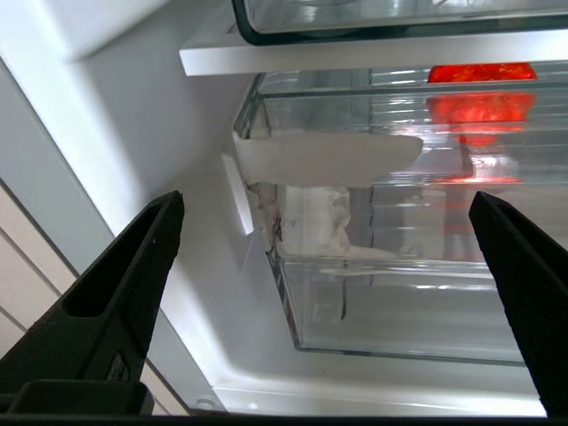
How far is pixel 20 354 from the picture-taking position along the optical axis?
73 millimetres

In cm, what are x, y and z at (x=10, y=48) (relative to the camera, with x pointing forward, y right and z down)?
(10.1, -7.1, -4.3)

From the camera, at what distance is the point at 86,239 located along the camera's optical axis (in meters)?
0.154

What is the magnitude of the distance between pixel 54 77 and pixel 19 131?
25 millimetres

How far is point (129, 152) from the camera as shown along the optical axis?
0.129 meters

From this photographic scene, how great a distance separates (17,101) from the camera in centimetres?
11.2

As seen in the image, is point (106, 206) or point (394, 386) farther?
point (394, 386)

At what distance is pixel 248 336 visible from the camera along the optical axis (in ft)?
0.781

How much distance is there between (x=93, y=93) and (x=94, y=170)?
2.7cm

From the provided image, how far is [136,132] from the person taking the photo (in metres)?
0.129

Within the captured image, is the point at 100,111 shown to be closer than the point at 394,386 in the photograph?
Yes

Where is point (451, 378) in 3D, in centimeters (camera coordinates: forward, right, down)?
(21.6, 9.7, 9.6)

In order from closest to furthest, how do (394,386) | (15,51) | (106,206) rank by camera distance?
(15,51)
(106,206)
(394,386)

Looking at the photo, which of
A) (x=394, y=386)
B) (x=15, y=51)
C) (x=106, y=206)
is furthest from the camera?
(x=394, y=386)

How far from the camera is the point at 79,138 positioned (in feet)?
0.393

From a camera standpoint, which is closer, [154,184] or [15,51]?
[15,51]

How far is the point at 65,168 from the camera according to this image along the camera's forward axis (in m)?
0.128

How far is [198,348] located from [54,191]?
119 millimetres

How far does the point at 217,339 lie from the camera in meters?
0.212

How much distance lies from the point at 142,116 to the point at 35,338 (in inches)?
3.08

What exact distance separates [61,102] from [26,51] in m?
0.015

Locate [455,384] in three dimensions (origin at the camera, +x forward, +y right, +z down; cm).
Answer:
(21.5, 9.9, 9.9)
